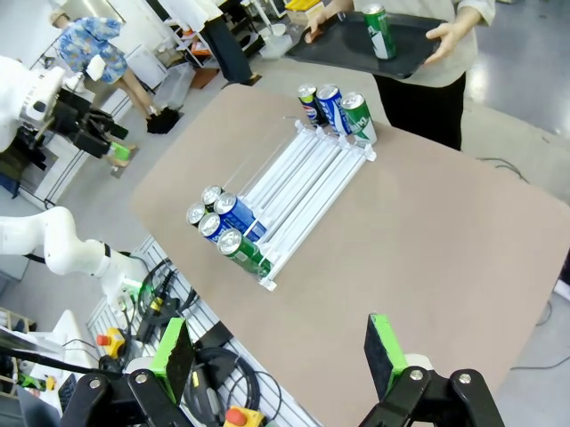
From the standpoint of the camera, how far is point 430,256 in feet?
1.805

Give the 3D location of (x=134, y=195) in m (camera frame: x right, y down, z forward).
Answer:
(-0.545, -0.099, 1.079)

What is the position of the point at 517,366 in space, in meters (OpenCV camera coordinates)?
(0.989, 0.615, 1.040)

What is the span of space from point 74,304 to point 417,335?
309.8 cm

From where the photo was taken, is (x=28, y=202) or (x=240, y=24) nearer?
(x=240, y=24)

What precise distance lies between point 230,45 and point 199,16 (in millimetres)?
453

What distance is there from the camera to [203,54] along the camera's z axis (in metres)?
3.258

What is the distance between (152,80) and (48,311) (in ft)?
10.105

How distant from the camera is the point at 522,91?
1.539 m

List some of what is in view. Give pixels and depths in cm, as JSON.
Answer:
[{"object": "green can", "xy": [378, 30], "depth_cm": 60.4}]

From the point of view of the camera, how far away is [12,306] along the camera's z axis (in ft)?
10.979

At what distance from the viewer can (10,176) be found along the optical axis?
296.9 cm

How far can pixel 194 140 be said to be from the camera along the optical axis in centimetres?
106.2

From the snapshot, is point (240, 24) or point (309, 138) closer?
point (309, 138)

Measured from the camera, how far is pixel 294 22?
306.2 cm

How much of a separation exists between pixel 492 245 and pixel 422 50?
1.494ft

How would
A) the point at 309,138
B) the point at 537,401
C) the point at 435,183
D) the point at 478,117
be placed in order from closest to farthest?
the point at 435,183 < the point at 309,138 < the point at 537,401 < the point at 478,117

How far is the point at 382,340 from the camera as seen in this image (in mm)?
110
